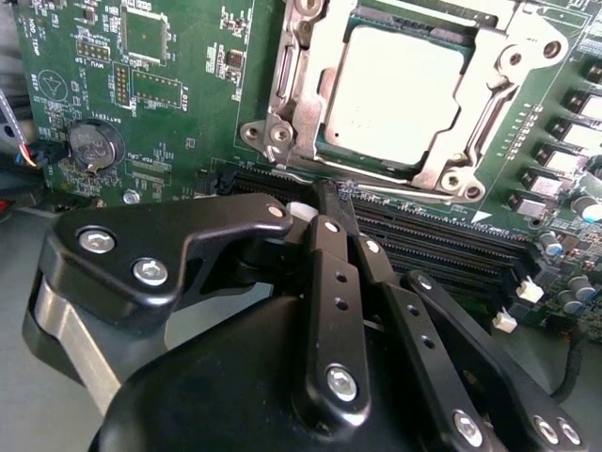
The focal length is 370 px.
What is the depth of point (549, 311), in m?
0.184
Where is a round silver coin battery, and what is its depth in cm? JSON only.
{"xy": [95, 146], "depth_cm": 15.8}
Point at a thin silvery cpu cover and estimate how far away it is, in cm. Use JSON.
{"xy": [298, 89], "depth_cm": 13.4}
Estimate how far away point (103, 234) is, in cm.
7.5
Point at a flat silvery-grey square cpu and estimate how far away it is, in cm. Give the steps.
Position in the image: (395, 89)
Opposite edges: (379, 158), (414, 37)
Span in the image = √((414 - 379)² + (158 - 37)²) = 126 px
Real span ≈ 4.2 cm
Depth = focal length × real span / span in the image = 370 × 4.2 / 126 = 12.3 cm
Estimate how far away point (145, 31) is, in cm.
13.6
